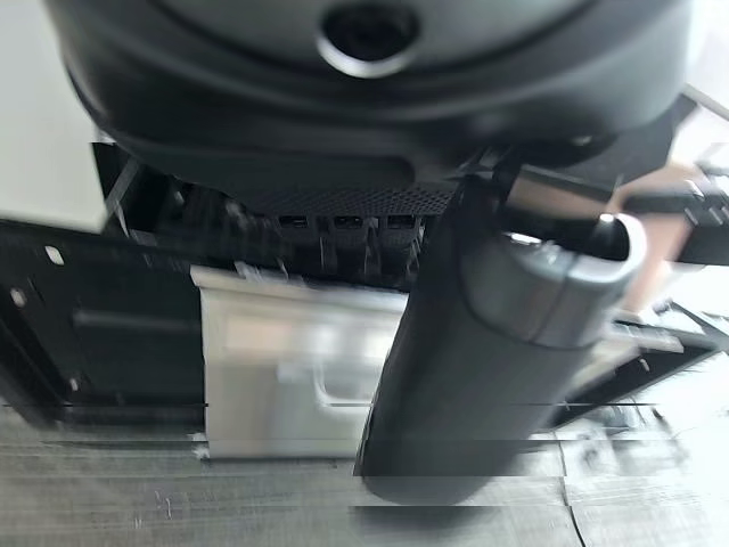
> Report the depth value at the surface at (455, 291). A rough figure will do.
Somewhere near 0.07 m.
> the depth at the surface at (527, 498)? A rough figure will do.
Approximately 0.79 m.
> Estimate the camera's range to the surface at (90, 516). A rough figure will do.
0.52 m from the camera.
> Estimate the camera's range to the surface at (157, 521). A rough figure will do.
The camera is 0.54 m from the surface at (157, 521).
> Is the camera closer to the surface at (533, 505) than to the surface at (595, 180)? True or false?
false
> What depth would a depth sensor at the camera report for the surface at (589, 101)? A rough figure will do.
I'd estimate 0.05 m.
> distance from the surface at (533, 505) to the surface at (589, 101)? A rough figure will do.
roughly 0.95 m
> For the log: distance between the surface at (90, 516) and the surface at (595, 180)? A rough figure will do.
It's about 0.76 m.
